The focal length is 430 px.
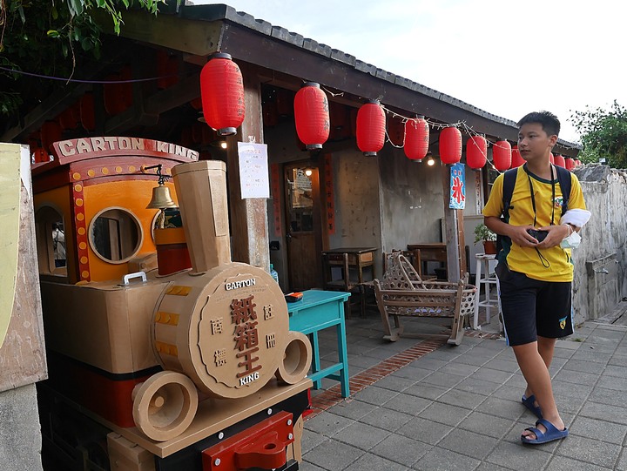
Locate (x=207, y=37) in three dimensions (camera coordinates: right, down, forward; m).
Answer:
(-0.82, -1.55, 3.36)

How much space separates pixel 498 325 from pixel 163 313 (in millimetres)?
5810

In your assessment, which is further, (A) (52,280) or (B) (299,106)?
(B) (299,106)

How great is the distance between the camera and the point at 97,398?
2402 millimetres

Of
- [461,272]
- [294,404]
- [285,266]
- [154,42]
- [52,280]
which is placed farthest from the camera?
[285,266]

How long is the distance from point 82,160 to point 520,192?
3.02 meters

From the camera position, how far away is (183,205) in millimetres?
2264

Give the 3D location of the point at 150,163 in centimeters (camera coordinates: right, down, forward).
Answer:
(-112, -50, 296)

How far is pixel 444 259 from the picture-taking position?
8664 millimetres

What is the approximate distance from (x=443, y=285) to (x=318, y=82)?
11.6 ft

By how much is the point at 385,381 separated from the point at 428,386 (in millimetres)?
459

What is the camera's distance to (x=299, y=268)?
936 cm

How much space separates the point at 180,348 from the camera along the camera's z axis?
1.99 m

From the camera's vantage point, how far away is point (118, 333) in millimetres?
2178

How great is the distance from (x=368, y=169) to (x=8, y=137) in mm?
6851

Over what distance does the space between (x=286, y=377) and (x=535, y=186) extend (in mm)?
2257

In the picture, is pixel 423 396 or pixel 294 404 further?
pixel 423 396

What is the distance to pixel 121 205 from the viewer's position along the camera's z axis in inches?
111

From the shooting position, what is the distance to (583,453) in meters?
2.97

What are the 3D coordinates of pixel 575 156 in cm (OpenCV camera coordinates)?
(732, -222, 1205)

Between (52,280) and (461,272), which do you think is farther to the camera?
(461,272)

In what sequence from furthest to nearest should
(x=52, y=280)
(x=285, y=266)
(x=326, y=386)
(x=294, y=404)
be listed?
1. (x=285, y=266)
2. (x=326, y=386)
3. (x=52, y=280)
4. (x=294, y=404)

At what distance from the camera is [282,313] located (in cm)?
238
